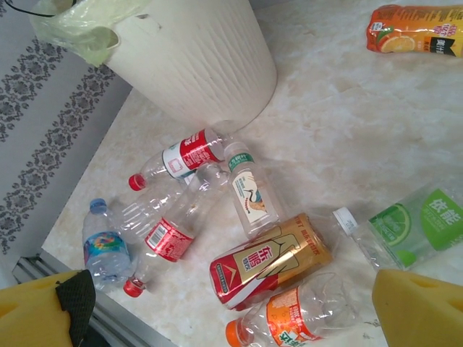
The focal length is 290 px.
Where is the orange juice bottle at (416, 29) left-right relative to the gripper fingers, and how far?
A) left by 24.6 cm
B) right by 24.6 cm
B) right by 24.6 cm

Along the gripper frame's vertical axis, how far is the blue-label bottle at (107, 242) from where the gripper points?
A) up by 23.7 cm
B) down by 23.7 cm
B) down by 23.7 cm

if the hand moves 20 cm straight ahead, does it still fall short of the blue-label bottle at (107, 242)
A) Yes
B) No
A) Yes

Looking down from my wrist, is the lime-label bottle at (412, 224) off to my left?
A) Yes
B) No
B) No

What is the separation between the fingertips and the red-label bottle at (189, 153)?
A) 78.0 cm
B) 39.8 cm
B) 39.8 cm

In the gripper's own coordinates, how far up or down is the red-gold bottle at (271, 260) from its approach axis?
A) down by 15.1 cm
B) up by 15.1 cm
A) down by 15.1 cm

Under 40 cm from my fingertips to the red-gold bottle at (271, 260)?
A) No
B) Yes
B) Yes

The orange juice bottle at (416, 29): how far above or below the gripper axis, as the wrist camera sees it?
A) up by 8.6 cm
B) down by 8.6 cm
A) up by 8.6 cm

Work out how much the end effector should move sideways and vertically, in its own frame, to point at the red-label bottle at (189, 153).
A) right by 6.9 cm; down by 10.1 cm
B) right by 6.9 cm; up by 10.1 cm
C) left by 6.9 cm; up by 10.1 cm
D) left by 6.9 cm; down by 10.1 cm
D) left by 6.9 cm; down by 10.1 cm

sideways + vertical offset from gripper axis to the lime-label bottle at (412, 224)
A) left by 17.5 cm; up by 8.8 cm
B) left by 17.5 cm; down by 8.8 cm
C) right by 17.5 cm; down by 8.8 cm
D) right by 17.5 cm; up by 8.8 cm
C) right by 17.5 cm; down by 8.8 cm

